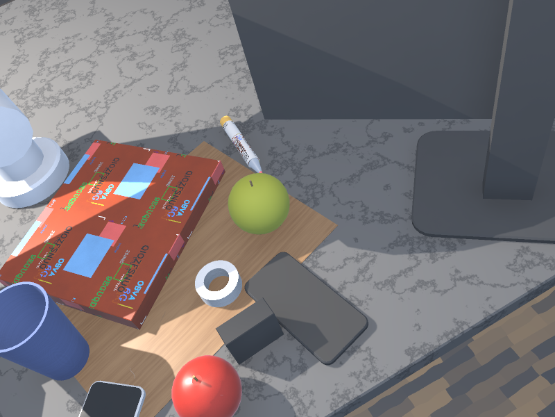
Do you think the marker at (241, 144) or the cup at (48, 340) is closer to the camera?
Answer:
cup
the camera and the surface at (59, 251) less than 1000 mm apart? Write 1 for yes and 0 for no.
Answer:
1
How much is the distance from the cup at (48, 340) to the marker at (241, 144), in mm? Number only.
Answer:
369
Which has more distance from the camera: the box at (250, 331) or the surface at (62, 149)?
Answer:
surface at (62, 149)
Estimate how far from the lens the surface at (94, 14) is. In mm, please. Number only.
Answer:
1132
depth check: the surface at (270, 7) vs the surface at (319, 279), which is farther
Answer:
surface at (319, 279)
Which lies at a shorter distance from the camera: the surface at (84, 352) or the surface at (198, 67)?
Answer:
surface at (84, 352)
